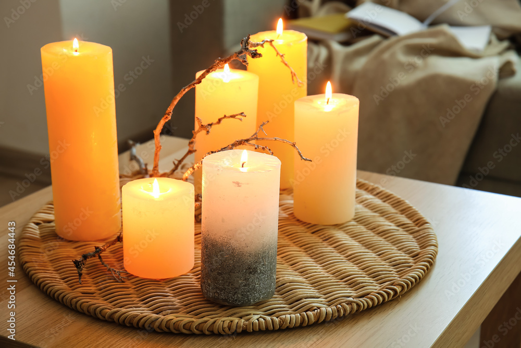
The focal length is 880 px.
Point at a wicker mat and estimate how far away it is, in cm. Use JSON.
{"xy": [302, 270], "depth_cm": 83.0}
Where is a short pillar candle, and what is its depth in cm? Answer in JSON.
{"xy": [239, 227], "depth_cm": 74.3}
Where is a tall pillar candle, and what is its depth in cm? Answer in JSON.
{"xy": [82, 139], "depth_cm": 84.3}
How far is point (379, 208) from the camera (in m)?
0.97
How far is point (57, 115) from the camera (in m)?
0.83
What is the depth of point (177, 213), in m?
0.79
